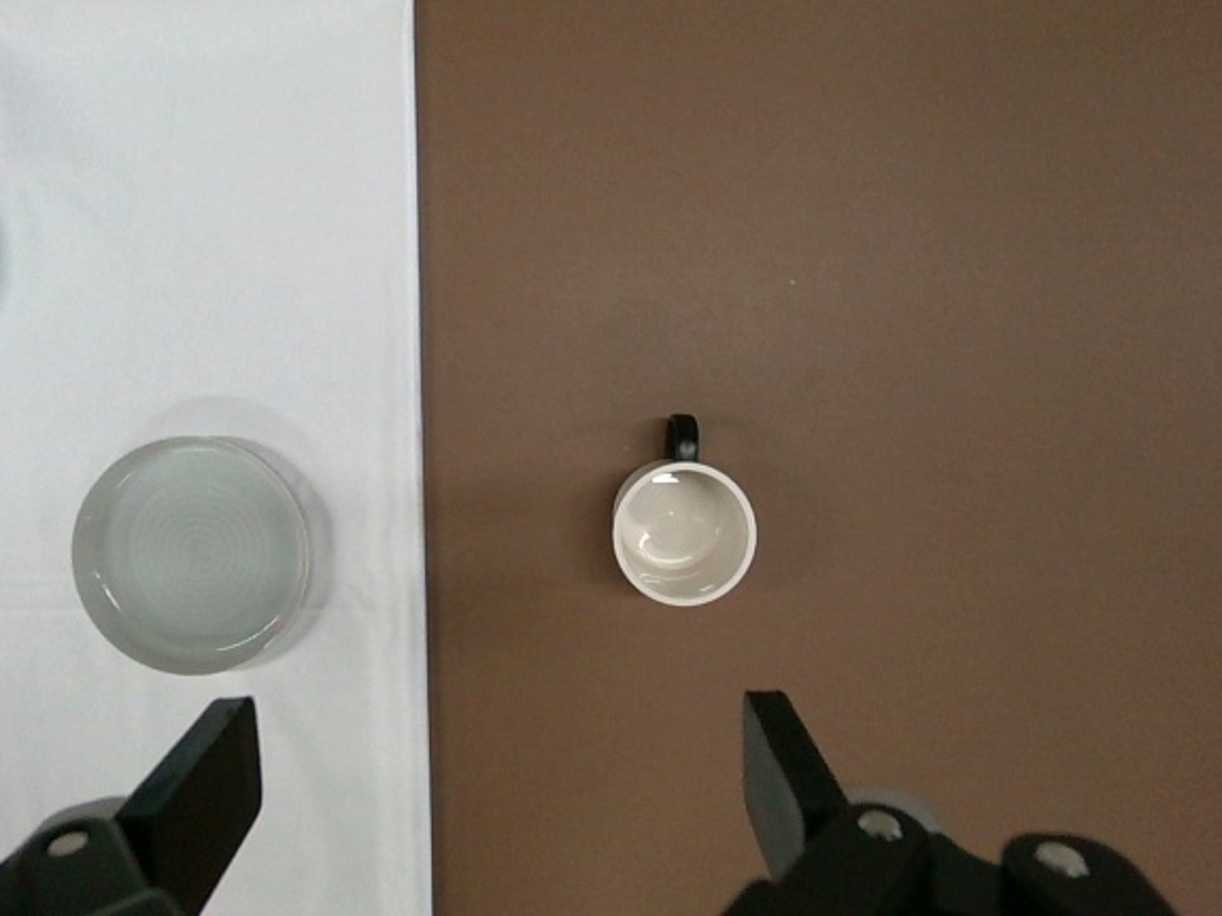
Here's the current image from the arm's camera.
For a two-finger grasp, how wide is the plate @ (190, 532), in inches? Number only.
7.3
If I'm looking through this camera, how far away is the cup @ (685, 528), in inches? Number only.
24.6
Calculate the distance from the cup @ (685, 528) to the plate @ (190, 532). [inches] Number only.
15.1
